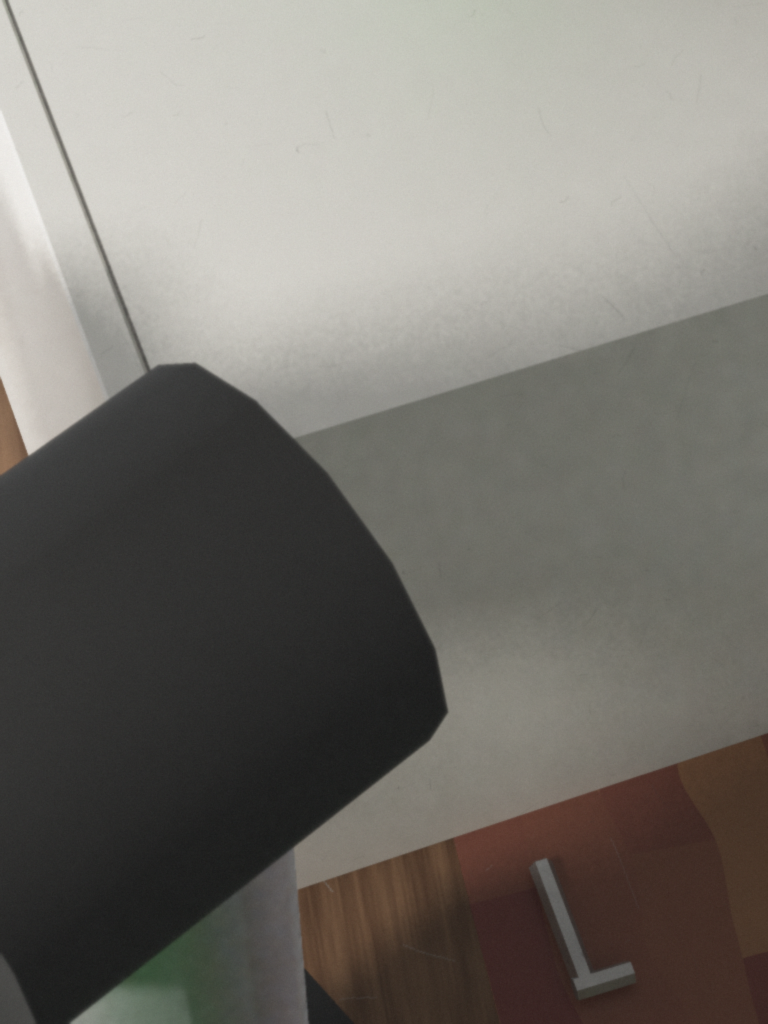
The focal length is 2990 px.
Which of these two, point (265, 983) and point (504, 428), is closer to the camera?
point (265, 983)

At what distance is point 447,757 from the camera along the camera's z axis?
105.4cm

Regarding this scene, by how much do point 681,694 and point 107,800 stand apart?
1.636 feet

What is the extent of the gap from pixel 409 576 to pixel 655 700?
7.07 inches

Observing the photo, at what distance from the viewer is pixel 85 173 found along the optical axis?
0.88 meters

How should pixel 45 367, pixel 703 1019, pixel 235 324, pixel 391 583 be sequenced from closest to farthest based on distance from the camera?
pixel 391 583
pixel 235 324
pixel 45 367
pixel 703 1019

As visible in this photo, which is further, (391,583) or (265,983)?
(265,983)

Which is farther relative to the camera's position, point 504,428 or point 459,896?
point 459,896

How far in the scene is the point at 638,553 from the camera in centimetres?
97.1

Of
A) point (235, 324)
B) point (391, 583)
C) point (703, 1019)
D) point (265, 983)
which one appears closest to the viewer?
point (391, 583)

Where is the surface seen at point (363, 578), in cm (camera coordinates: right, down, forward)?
(-0.4, 1.4, 63.1)

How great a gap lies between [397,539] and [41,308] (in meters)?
0.14

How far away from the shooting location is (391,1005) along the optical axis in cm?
108.5

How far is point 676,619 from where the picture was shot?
1.02 m

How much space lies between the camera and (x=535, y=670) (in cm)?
101.9

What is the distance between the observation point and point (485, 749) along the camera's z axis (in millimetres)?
1060

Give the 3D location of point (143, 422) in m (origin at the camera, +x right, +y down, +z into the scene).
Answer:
(-0.052, -0.019, 0.647)

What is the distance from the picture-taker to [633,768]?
3.684 feet

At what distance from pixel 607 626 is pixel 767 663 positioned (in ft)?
0.33

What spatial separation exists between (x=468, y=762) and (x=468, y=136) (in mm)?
267

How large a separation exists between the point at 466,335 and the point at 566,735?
26.2cm

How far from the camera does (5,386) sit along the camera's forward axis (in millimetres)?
1206

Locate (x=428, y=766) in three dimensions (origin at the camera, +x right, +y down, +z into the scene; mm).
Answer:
(16, 90, 1055)
